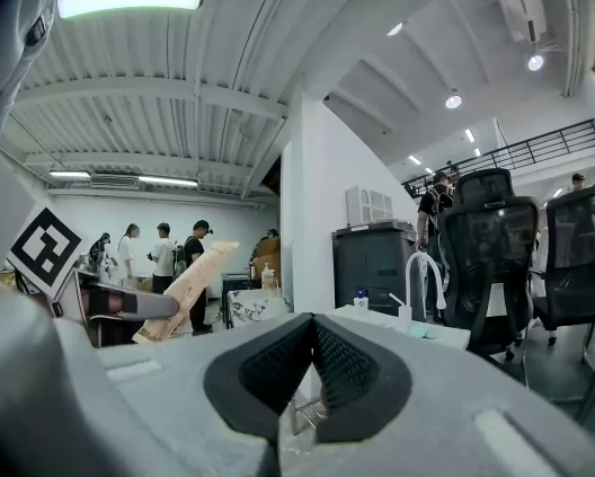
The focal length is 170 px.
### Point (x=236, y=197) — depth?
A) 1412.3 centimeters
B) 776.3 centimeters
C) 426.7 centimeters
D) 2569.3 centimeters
C

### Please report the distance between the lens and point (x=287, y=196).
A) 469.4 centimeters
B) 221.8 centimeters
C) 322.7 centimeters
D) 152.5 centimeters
B

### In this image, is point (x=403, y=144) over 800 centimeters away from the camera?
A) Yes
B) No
B

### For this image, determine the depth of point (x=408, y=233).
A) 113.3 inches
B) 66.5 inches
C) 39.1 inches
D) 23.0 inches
C

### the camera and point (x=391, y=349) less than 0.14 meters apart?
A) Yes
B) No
A

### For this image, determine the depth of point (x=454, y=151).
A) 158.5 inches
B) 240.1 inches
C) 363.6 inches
A

